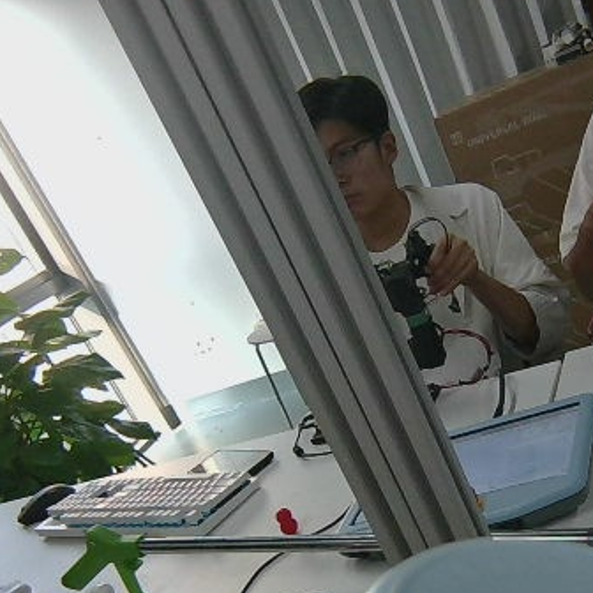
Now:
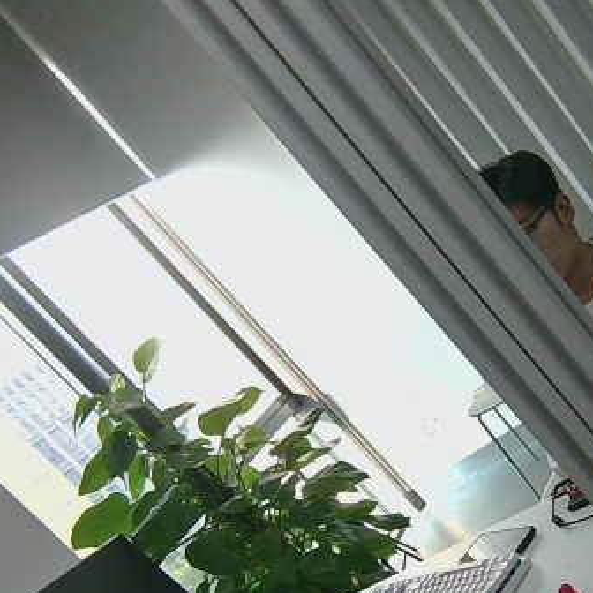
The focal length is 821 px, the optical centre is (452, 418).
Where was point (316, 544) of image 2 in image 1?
[46, 435]
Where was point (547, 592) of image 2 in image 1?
[267, 514]
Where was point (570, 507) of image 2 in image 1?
[314, 440]
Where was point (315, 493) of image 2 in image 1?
[57, 380]
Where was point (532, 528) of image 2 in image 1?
[270, 453]
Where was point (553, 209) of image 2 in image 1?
[377, 142]
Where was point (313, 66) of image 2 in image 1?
out of view
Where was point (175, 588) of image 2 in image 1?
out of view
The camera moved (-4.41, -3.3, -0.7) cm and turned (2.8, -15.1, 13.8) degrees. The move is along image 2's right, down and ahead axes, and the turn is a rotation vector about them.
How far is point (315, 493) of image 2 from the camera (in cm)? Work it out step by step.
Same point in image 1: (57, 380)
Lens distortion: small
With the camera's turn undone = (57, 380) rotated by (-2.8, 15.1, -13.8) degrees = (303, 484)
Shift in x = 303 - 315 = -12 px
Pixels from centre = 303 - 452 = -149 px
Depth = (focal length * move right - pixels from centre * move ahead) / shift = (821 * (-4.41) - (-149) * (-0.7)) / (-12) = (-3620.61 - 104.3) / (-12) = -3724.91 / (-12) = 310.4 cm
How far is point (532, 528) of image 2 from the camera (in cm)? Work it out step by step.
Same point in image 1: (270, 453)
Lens distortion: small
With the camera's turn undone = (270, 453) rotated by (-2.8, 15.1, -13.8) degrees = (505, 508)
Shift in x = 505 - 532 = -27 px
Pixels from centre = 505 - 452 = 53 px
Depth = (focal length * move right - pixels from centre * move ahead) / shift = (821 * (-4.41) - 53 * (-0.7)) / (-27) = (-3620.61 - (-37.1)) / (-27) = -3583.51 / (-27) = 132.7 cm
